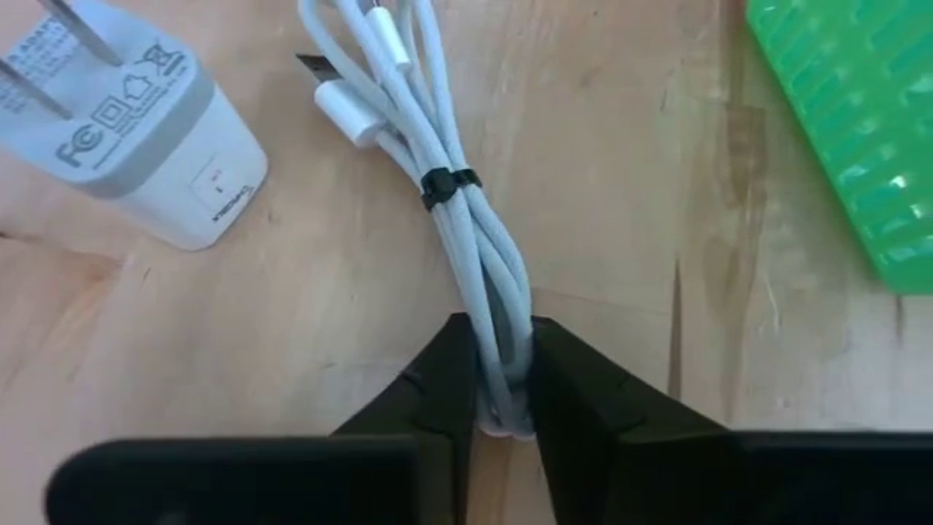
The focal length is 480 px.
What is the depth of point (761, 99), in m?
0.124
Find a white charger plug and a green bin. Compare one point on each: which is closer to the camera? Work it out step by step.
White charger plug: pixel (131, 124), depth ≈ 8.2 cm
Green bin: pixel (860, 131), depth ≈ 10.6 cm
Depths: 8.2 < 10.6
Answer: white charger plug
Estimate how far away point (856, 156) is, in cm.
10.9
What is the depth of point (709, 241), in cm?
11.3
